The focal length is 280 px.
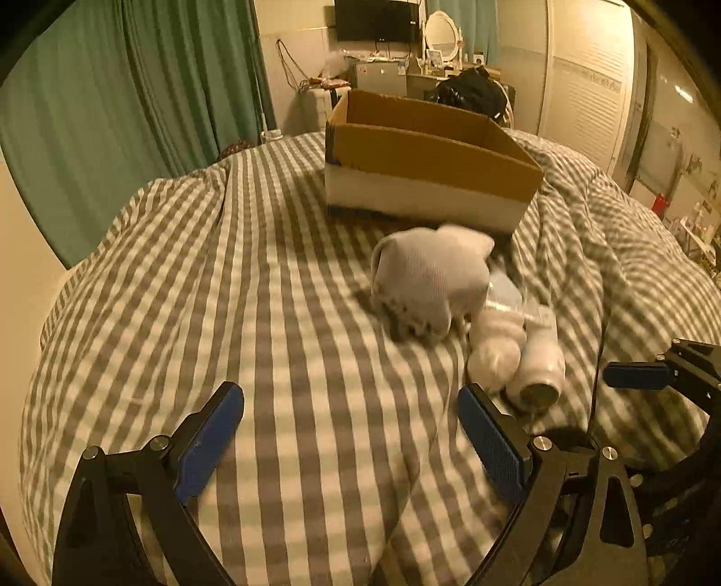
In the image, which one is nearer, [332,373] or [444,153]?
[332,373]

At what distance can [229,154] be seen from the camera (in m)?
1.748

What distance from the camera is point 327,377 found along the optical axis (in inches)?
5.67

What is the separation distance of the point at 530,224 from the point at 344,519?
1.277ft

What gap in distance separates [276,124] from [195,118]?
0.660 m

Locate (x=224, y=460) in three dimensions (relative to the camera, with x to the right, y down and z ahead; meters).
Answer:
(-0.056, 0.067, 0.100)

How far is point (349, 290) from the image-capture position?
0.218 meters

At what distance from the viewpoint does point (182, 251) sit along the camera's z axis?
0.240 meters

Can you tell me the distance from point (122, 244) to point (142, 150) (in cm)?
175.4

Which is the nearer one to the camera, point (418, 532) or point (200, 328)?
point (418, 532)

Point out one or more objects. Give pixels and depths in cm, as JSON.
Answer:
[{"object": "checked bedspread", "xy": [270, 315], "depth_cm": 17.9}]

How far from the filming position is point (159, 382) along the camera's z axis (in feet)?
0.470

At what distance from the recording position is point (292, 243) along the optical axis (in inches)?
10.36

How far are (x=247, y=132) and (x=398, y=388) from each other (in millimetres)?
2378

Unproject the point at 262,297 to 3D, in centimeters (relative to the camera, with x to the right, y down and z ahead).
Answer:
(-6.3, -0.8, 19.4)

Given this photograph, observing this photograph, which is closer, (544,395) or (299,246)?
(544,395)

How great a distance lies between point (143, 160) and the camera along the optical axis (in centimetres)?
118.1

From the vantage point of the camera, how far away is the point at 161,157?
4.853ft
